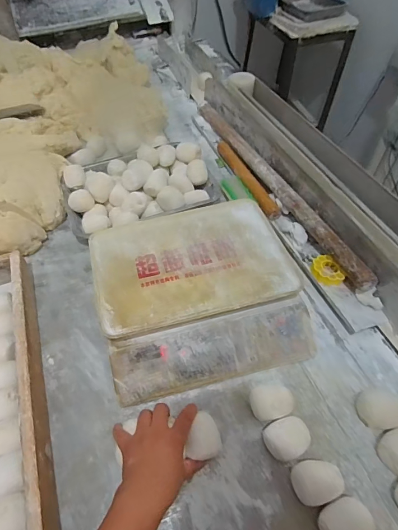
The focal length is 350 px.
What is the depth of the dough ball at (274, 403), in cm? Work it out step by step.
Edges: (249, 403), (294, 403)
Actual size parallel to the image plane ~ 6.8 cm
Apparent size = 294 - 249 = 45 px
Distance from the camera = focal length * actual size / apparent size = 350 * 6.8 / 45 = 52.9 cm
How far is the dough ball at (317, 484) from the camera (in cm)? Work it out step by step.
Edges: (291, 483), (345, 483)
Actual size parallel to the image plane ~ 7.0 cm
Apparent size = 345 - 291 = 54 px
Distance from the camera = focal length * actual size / apparent size = 350 * 7.0 / 54 = 45.4 cm
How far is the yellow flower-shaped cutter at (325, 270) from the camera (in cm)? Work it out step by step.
Edges: (316, 256), (337, 286)
Actual size parallel to the image plane ~ 7.0 cm
Apparent size = sqrt((337 - 316)**2 + (286 - 256)**2) = 37 px
Distance from the camera = focal length * actual size / apparent size = 350 * 7.0 / 37 = 66.2 cm
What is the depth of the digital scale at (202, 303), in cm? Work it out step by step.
Edges: (100, 323), (299, 274)
Actual size parallel to the image plane ~ 37.1 cm
Apparent size = sqrt((299 - 100)**2 + (323 - 274)**2) = 205 px
Distance from the camera = focal length * actual size / apparent size = 350 * 37.1 / 205 = 63.3 cm
